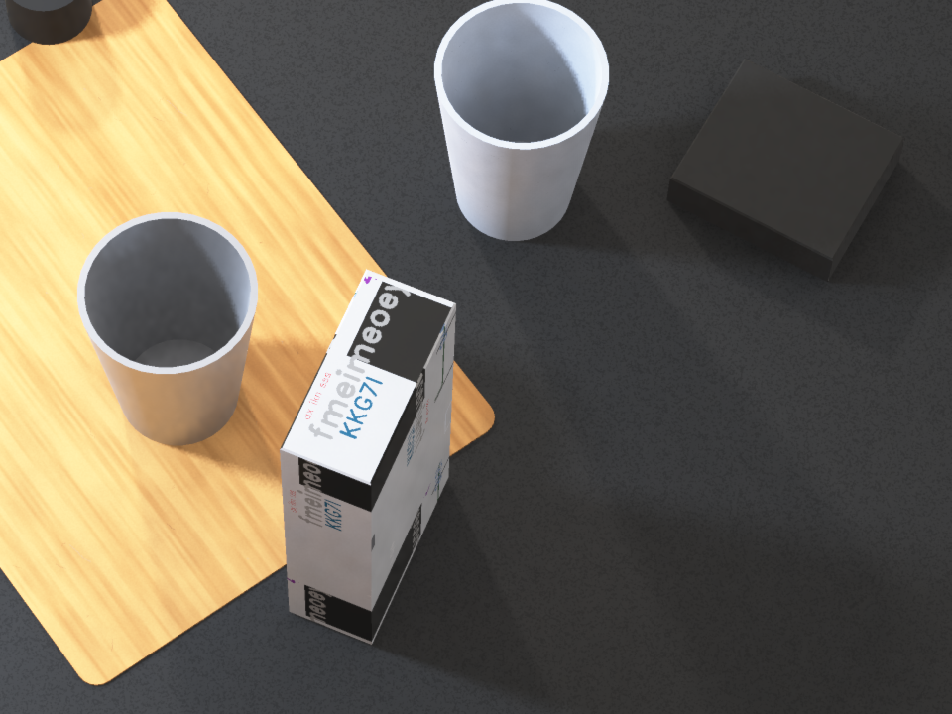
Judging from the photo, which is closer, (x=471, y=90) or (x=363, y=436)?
(x=363, y=436)

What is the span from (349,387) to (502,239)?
23.7 centimetres

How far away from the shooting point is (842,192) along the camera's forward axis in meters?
1.62

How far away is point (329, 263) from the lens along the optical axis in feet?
5.33

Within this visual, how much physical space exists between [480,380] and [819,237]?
0.16 m

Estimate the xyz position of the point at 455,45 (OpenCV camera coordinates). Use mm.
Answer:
(-9, -132, 1565)

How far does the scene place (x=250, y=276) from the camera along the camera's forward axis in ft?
4.97

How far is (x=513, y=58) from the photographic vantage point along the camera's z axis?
5.243 feet

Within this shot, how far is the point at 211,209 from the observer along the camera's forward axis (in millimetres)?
1636

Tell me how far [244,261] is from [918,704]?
1.104ft

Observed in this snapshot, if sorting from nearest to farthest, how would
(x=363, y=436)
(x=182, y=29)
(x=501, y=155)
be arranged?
(x=363, y=436), (x=501, y=155), (x=182, y=29)

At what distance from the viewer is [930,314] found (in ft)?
5.33

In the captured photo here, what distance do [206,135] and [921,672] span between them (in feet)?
1.30

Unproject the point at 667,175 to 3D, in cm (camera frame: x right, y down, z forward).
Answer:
(8.6, -8.1, 165.0)

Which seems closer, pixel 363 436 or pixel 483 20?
pixel 363 436

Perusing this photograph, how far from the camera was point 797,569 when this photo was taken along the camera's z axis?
1.57 metres

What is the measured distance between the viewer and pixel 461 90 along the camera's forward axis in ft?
5.24
